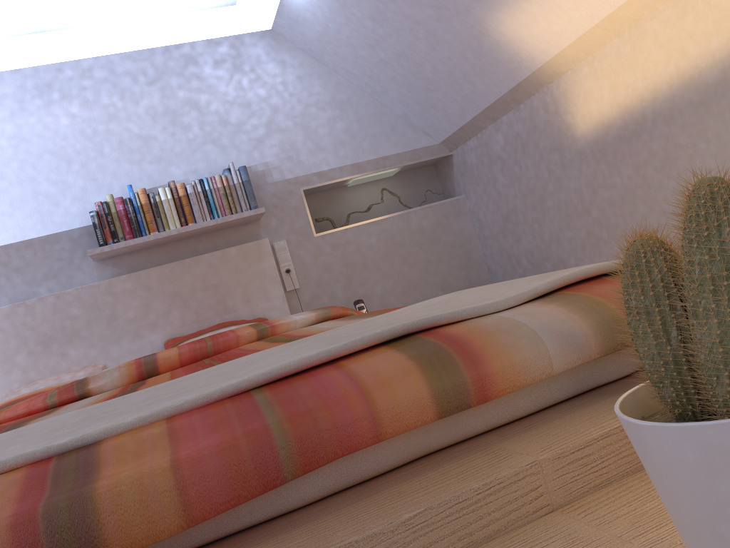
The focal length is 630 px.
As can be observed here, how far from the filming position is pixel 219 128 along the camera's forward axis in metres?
3.62

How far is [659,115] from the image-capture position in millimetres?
2436

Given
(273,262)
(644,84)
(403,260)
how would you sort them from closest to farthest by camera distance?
(644,84)
(273,262)
(403,260)

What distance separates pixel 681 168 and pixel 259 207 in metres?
2.19

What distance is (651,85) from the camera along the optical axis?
2433mm

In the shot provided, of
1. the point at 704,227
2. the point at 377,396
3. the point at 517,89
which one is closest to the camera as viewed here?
the point at 704,227

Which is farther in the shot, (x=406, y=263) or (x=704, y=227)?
(x=406, y=263)

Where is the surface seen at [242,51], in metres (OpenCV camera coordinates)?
(-0.72, -1.31, 3.71)

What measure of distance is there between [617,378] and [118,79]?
11.1 feet

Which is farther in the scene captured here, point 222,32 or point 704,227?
point 222,32

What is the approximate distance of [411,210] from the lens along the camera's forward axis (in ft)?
12.8

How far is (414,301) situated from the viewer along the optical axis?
3.85 meters

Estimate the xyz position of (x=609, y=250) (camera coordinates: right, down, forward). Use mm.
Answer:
(1126, -107, 2907)

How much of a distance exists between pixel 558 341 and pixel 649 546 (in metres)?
0.28

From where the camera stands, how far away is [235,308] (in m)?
3.44

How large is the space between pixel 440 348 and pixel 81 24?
3452mm

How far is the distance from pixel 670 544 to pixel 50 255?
3.38m

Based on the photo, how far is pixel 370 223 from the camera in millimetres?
3822

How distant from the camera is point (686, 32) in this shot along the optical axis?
7.32 ft

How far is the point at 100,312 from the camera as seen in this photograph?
3.24 metres

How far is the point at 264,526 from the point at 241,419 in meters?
0.11

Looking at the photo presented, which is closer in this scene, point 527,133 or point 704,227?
point 704,227

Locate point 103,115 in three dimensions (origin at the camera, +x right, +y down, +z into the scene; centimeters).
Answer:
(-143, -86, 345)
